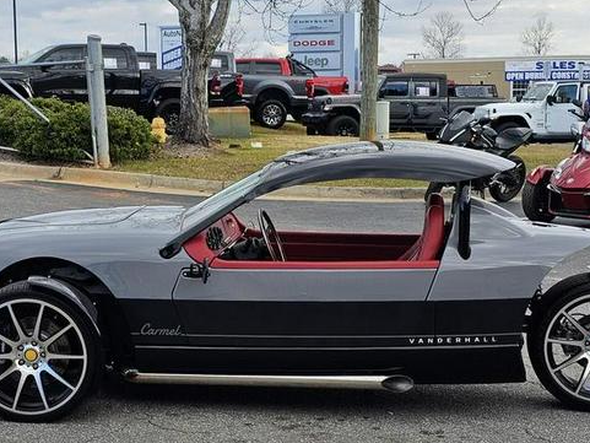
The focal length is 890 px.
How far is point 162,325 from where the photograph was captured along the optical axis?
438 centimetres

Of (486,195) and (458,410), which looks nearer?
(458,410)

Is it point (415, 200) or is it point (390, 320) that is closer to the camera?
point (390, 320)

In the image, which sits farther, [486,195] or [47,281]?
[486,195]

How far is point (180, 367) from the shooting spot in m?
4.42

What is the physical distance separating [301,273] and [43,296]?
1254 millimetres

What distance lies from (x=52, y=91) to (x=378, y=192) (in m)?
10.5

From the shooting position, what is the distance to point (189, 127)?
56.9 feet

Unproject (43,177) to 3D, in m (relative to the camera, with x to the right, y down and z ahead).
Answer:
(-4.14, -0.73, 14.64)

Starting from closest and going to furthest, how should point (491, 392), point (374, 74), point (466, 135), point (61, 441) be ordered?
1. point (61, 441)
2. point (491, 392)
3. point (466, 135)
4. point (374, 74)

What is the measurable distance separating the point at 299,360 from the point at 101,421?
40.9 inches

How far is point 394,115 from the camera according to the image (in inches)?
1023

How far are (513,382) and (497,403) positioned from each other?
361 millimetres

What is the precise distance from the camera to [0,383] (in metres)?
4.39

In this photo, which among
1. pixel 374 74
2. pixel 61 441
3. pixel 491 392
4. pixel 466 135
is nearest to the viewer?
pixel 61 441

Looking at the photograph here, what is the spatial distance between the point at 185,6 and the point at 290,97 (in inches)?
366

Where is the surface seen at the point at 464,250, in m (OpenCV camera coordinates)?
(0.84, 0.15, 4.42)

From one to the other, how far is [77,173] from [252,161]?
3.24 m

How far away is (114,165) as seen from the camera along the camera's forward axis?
15.3 meters

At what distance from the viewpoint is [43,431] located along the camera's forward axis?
4282mm

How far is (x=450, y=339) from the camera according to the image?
4.39 metres

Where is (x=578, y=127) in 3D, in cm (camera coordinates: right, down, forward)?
(377, -126, 1188)

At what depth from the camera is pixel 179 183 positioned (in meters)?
14.3
